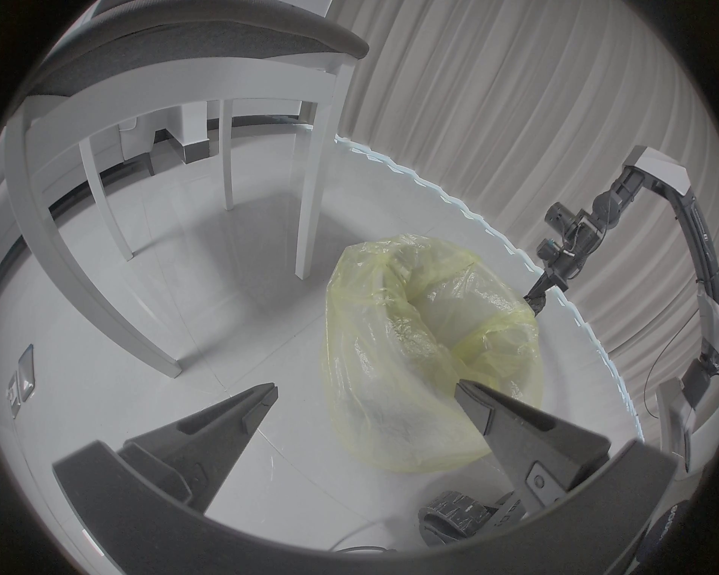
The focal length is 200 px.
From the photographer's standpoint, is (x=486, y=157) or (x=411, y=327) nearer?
(x=411, y=327)

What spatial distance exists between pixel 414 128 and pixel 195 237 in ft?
4.67

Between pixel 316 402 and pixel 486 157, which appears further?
pixel 486 157

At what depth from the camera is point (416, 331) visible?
0.16 m

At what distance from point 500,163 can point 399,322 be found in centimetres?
136.9

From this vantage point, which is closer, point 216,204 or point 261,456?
point 261,456

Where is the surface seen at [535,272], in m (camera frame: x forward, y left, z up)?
(1.047, -1.202, 0.108)

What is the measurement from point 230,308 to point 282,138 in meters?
1.41

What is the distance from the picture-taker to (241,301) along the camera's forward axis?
1.219ft

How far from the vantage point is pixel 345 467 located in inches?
9.69

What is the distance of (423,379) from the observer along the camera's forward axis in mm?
133

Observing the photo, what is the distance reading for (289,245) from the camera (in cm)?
51.0

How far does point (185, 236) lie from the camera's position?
42.0 centimetres

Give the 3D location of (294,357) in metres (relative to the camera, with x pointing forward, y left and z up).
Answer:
(0.340, 0.120, -0.129)

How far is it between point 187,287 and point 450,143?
151.9 centimetres

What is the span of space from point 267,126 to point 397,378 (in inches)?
83.76

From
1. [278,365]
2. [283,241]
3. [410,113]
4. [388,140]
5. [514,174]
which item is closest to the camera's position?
[278,365]

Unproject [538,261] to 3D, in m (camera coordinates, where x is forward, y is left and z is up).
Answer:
(1.030, -1.224, 0.180)

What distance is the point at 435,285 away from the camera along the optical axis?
277mm

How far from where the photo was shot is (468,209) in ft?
3.86

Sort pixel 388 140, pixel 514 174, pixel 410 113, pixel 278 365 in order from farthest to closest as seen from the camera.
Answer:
1. pixel 388 140
2. pixel 410 113
3. pixel 514 174
4. pixel 278 365

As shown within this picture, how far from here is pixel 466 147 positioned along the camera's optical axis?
0.99 metres

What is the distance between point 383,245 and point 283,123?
215.5 centimetres
